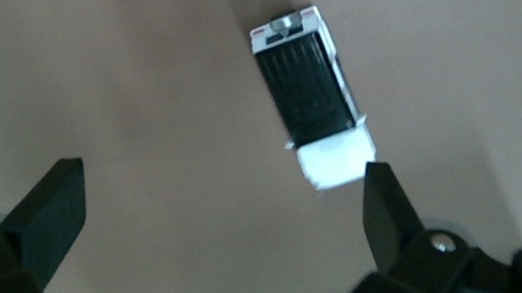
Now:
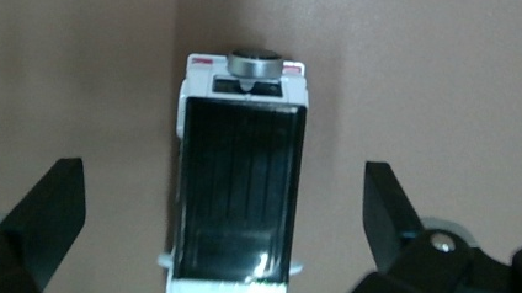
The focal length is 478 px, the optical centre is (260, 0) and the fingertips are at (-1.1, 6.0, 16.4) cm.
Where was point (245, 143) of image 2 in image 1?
[295, 63]
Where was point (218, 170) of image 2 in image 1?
[288, 83]
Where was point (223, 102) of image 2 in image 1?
[274, 48]
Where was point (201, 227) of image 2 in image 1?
[294, 116]
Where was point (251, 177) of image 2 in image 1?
[307, 78]
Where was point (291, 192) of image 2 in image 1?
[333, 78]
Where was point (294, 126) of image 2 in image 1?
[316, 43]
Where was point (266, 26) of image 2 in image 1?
out of view
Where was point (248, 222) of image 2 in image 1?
[318, 103]
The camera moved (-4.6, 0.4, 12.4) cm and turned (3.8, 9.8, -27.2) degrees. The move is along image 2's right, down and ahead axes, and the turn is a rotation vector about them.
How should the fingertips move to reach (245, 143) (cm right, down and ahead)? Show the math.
In image 1: (295, 63)
Lens distortion: small
Without the rotation = (295, 63) rotated by (-3.8, -9.8, 27.2) degrees = (175, 85)
Disparity in x = 175 - 245 = -70 px
Pixels from centre = 175 - 260 = -85 px
Depth = (focal length * move right - pixels from centre * move ahead) / disparity = (478 * (-4.6) - (-85) * 12.4) / (-70) = (-2198.8 - (-1054)) / (-70) = -1144.8 / (-70) = 16.4 cm
Right of the camera = (x - centre x) * depth / focal length = (245 - 260) * 16.4 / 478 = -0.5 cm
Down from the camera = (y - centre y) * depth / focal length = (143 - 0) * 16.4 / 478 = 4.9 cm
Offset = (right, down, depth) - fingertips = (-0.5, 4.9, 16.4) - (-1.1, 6.0, 16.4) = (0.6, -1.1, 0.0) cm
Between the fingers? maybe
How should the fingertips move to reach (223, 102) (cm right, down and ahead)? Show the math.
In image 1: (274, 48)
Lens distortion: small
Without the rotation = (274, 48) rotated by (-3.8, -9.8, 27.2) degrees = (163, 62)
Disparity in x = 163 - 223 = -60 px
Pixels from centre = 163 - 260 = -97 px
Depth = (focal length * move right - pixels from centre * move ahead) / disparity = (478 * (-4.6) - (-97) * 12.4) / (-60) = (-2198.8 - (-1202.8)) / (-60) = -996 / (-60) = 16.6 cm
Right of the camera = (x - centre x) * depth / focal length = (223 - 260) * 16.6 / 478 = -1.3 cm
Down from the camera = (y - centre y) * depth / focal length = (102 - 0) * 16.6 / 478 = 3.5 cm
Offset = (right, down, depth) - fingertips = (-1.3, 3.5, 16.6) - (-1.1, 6.0, 16.4) = (-0.2, -2.5, 0.2) cm
Between the fingers? no
